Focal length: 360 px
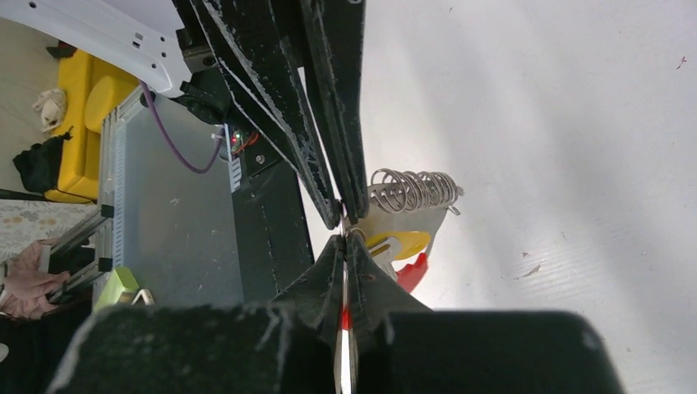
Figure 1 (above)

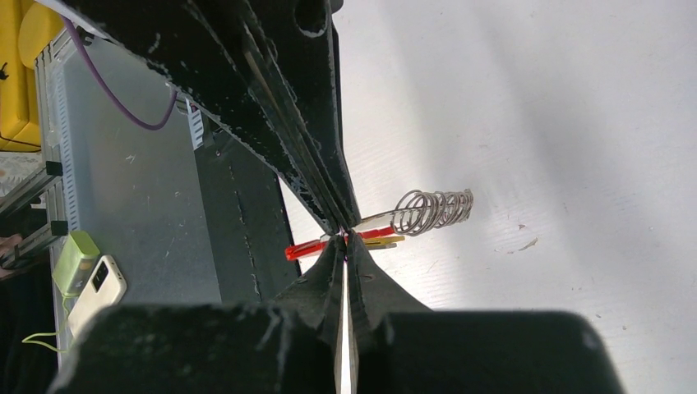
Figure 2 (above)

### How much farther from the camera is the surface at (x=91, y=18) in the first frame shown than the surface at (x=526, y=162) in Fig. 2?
0.071 m

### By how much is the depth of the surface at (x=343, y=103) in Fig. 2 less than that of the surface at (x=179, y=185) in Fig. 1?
0.266 m

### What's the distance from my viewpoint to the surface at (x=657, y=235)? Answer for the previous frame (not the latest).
0.280 m

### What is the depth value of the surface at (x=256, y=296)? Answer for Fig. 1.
0.495 m

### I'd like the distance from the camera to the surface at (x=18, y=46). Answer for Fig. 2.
1.906 m

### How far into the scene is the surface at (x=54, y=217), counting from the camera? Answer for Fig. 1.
2.074 m

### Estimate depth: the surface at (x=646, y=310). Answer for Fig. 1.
0.274 m

